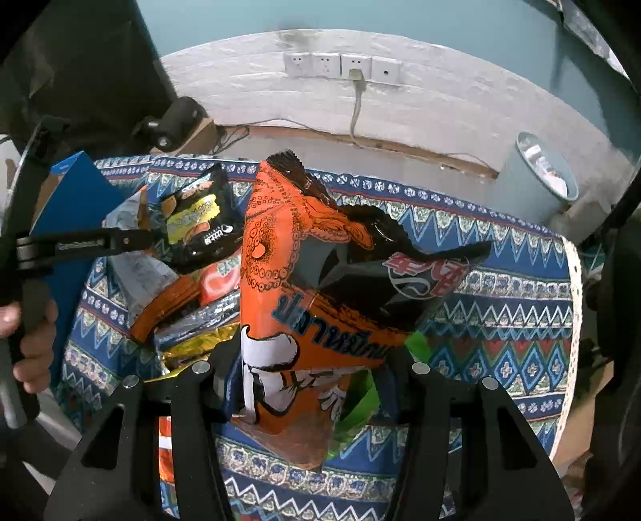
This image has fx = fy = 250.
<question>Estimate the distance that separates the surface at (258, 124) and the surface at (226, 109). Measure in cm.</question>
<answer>14.5 centimetres</answer>
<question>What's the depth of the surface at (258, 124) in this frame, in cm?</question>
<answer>83.2 centimetres</answer>
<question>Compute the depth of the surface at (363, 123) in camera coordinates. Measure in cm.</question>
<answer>71.0 centimetres</answer>
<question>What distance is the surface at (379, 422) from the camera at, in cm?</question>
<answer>17.0 centimetres</answer>
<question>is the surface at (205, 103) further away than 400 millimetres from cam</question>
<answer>yes</answer>
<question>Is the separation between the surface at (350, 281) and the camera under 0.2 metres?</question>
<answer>yes</answer>
